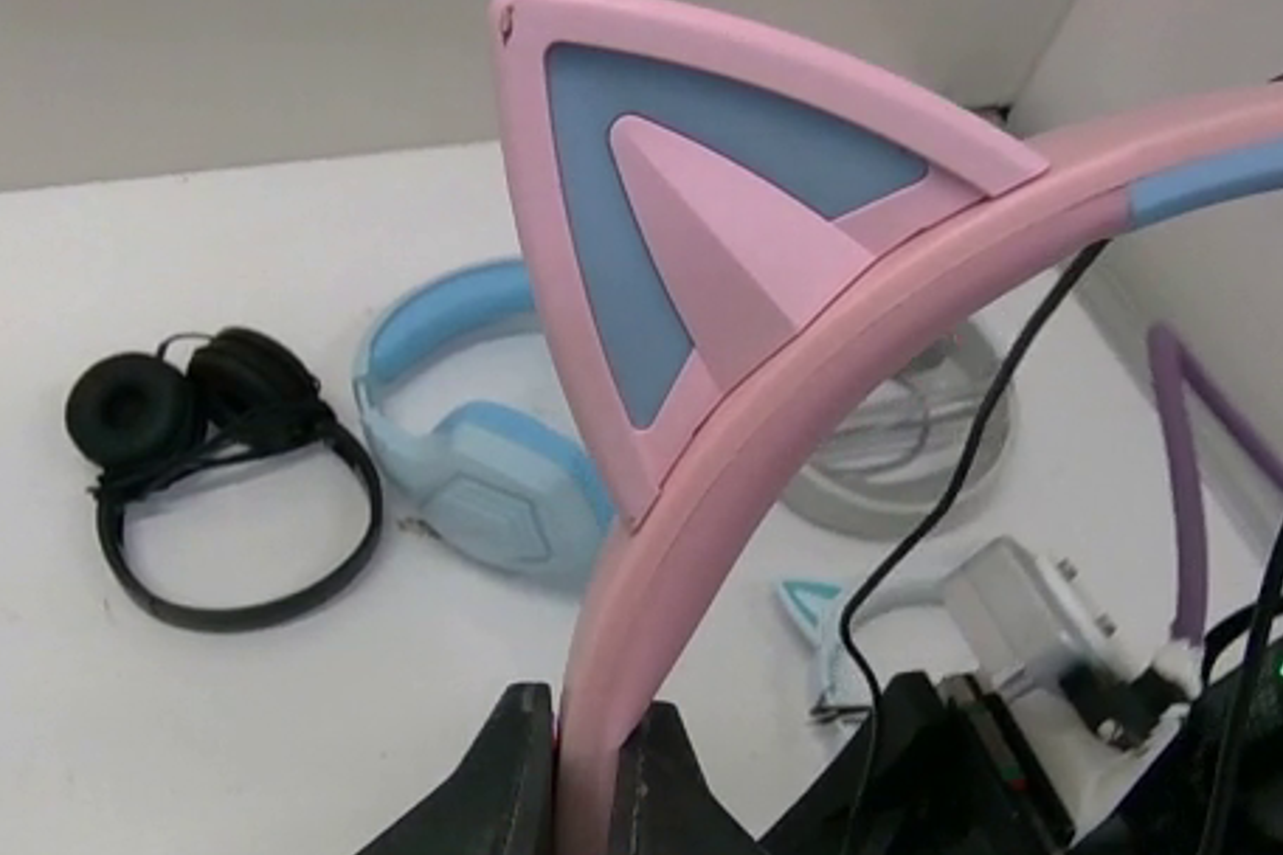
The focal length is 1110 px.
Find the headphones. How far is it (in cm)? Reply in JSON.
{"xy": [150, 420], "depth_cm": 58.4}
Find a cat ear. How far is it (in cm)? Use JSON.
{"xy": [713, 167], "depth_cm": 10.2}
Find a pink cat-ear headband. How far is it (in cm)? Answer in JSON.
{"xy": [758, 215], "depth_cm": 10.3}
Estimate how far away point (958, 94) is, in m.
0.965
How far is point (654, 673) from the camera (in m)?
0.121
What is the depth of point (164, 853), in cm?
52.6
